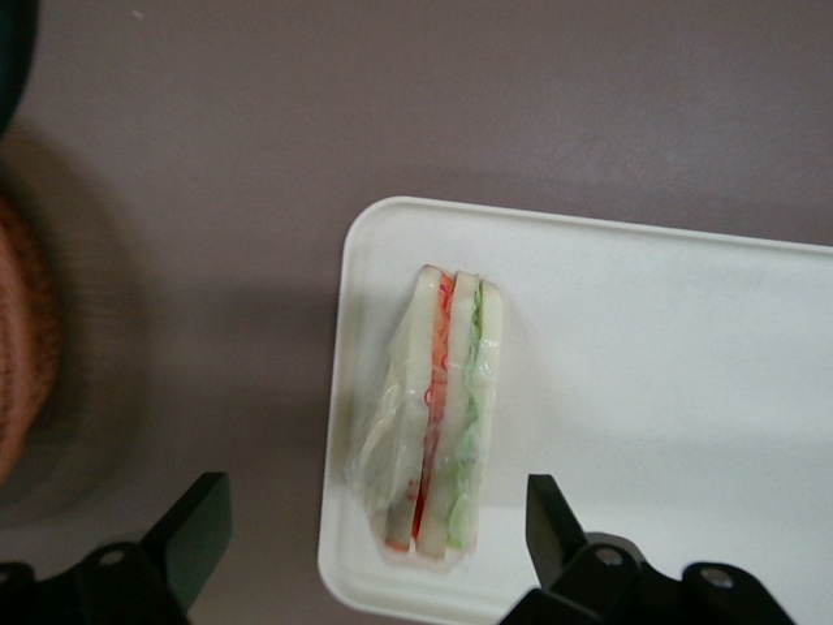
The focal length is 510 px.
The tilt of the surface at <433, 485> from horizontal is 25°.
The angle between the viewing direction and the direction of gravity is 12°.
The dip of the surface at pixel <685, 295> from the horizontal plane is 1°.
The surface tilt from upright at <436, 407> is 54°.
